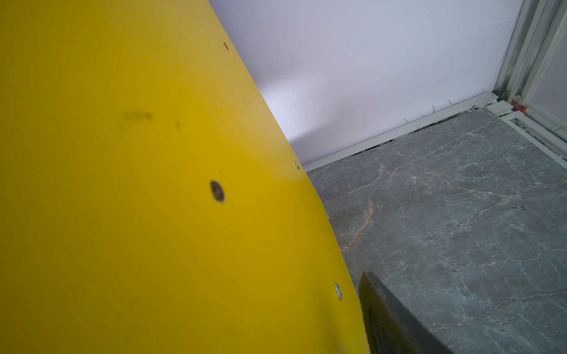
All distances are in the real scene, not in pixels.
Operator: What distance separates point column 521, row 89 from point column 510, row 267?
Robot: around 0.292 m
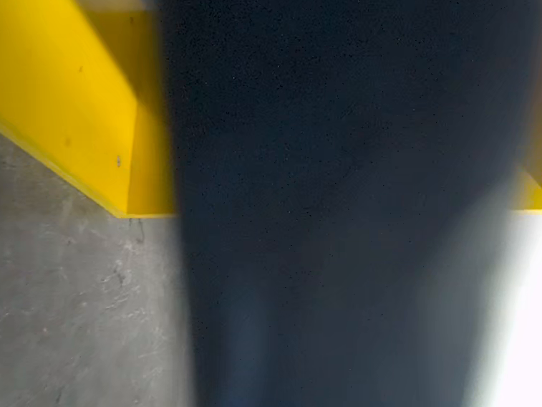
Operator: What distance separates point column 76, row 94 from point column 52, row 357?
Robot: around 0.167 m
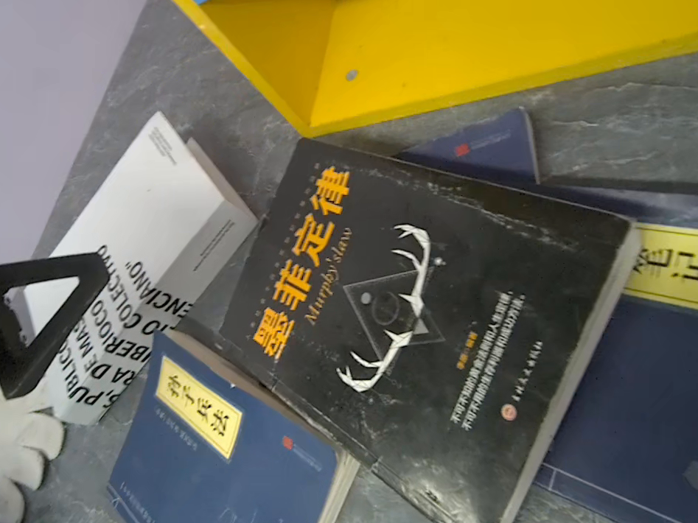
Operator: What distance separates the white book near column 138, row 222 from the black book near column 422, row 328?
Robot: around 0.270 m
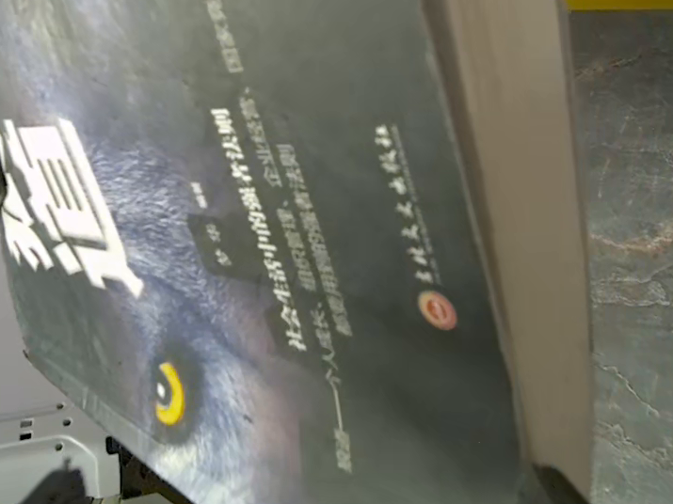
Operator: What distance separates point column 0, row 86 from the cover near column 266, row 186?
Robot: around 0.113 m
